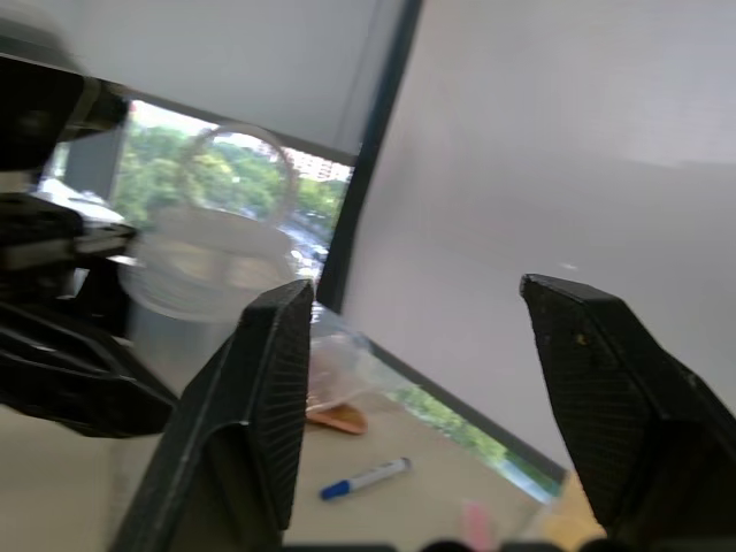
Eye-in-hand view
Looking at the spot at pixel 376,151 and the spot at pixel 608,106, the camera sits closer to the spot at pixel 608,106.
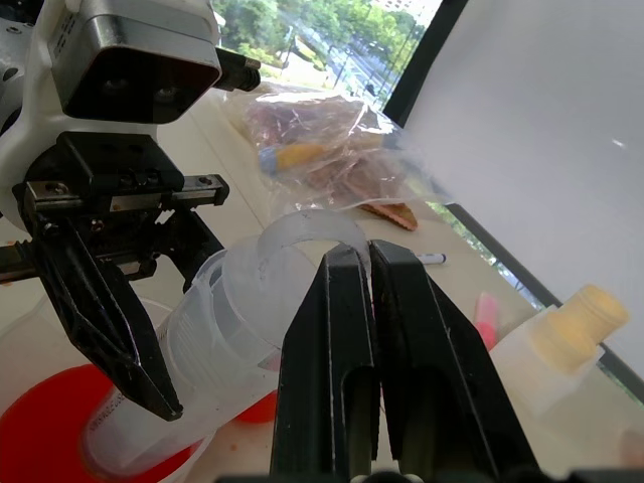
Looking at the spot at pixel 591,345 and the spot at pixel 41,28, the camera sits closer to the spot at pixel 41,28.
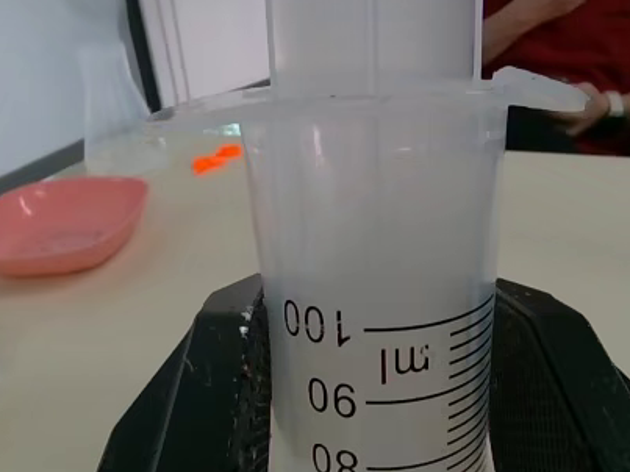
Looking at the spot at pixel 430,8 and the spot at pixel 49,225, the camera sits closer to the spot at pixel 430,8.
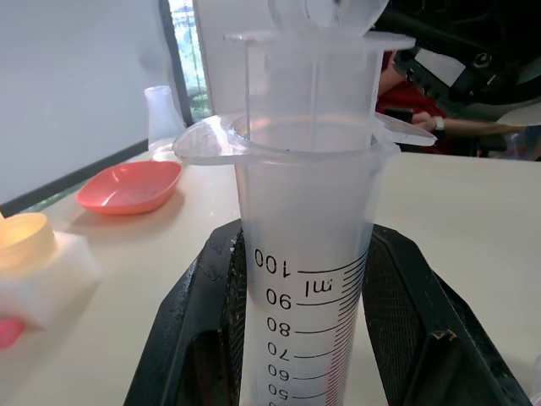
Looking at the spot at pixel 67,300 and the spot at pixel 279,189, the camera sits closer to the spot at pixel 279,189.
